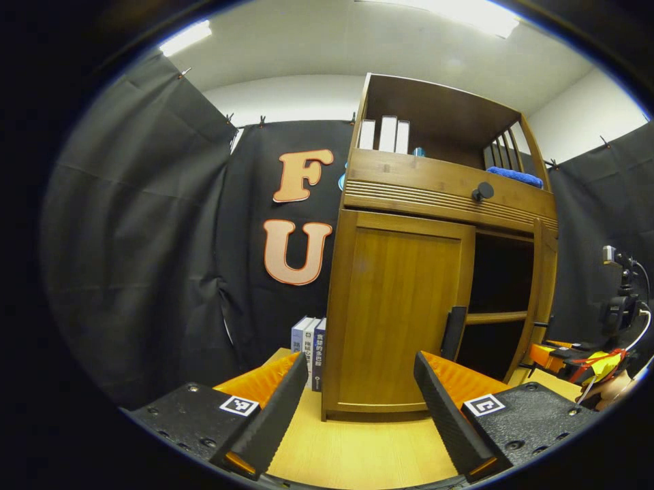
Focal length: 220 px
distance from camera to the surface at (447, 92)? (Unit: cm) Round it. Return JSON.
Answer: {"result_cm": 45}
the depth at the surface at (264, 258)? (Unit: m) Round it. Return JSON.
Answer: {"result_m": 0.97}
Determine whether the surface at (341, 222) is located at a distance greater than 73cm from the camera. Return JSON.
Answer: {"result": false}
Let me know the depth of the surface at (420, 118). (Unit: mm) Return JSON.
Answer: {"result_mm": 633}
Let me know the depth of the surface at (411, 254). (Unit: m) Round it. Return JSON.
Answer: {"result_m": 0.37}
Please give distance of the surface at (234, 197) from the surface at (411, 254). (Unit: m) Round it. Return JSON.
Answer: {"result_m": 0.94}
